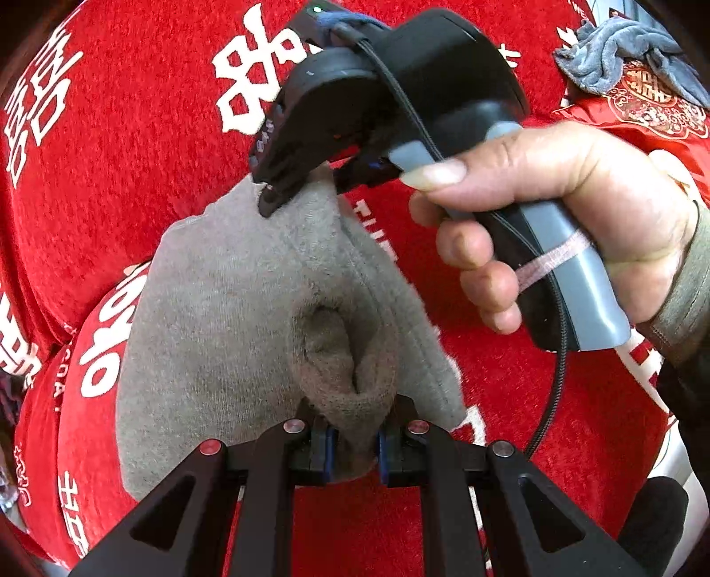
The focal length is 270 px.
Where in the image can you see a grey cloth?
[621,49]

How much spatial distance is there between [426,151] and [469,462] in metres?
0.105

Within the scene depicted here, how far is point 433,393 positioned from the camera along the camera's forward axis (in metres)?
0.128

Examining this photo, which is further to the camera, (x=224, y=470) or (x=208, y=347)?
(x=208, y=347)

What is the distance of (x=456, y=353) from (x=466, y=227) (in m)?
0.091

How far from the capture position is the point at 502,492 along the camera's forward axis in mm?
51

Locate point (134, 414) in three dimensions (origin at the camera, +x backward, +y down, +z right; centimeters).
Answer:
(-11.6, 6.8, -13.7)

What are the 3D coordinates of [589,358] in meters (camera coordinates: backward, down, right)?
(-0.130, 0.036, 0.152)

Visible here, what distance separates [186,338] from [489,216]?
0.171 meters

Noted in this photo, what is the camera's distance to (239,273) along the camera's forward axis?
168 mm

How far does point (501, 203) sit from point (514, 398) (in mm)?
115

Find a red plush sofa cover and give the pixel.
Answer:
(132, 147)

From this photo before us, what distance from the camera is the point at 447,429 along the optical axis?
0.123 meters

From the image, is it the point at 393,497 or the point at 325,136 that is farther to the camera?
the point at 393,497

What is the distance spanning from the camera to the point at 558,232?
0.070 meters

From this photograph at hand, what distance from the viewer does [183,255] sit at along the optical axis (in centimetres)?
20.4

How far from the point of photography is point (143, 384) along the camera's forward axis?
12.9 centimetres

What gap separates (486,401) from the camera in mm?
137

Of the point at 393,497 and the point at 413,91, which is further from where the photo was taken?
the point at 393,497
